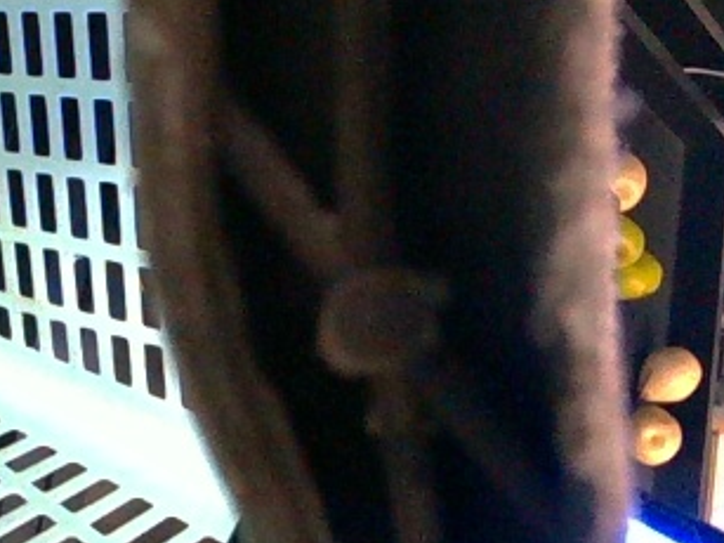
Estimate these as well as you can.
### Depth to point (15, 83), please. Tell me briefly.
The camera sees point (15, 83) at a depth of 298 mm.

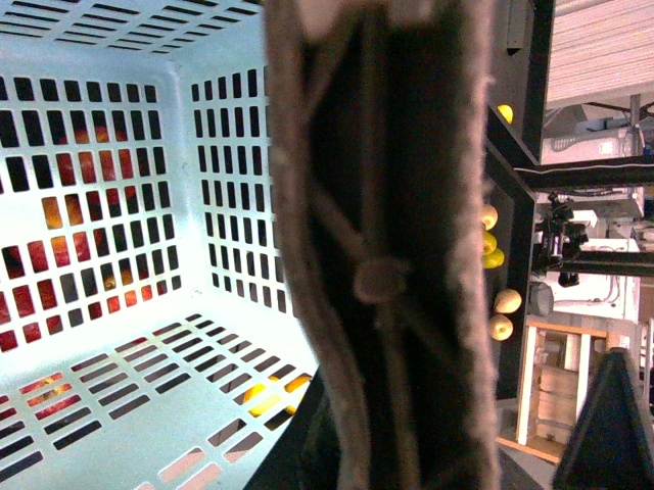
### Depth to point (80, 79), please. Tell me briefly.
The camera sees point (80, 79) at a depth of 259 mm.

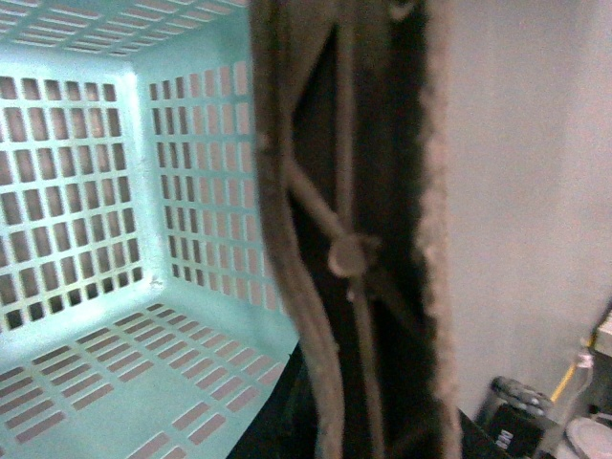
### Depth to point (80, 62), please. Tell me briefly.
The camera sees point (80, 62) at a depth of 270 mm.

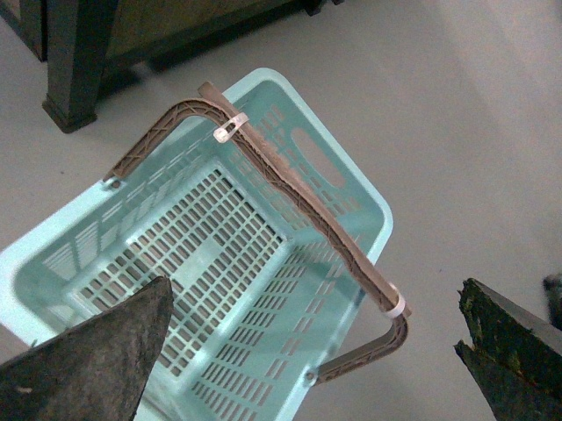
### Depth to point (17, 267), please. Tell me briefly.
The camera sees point (17, 267) at a depth of 260 mm.

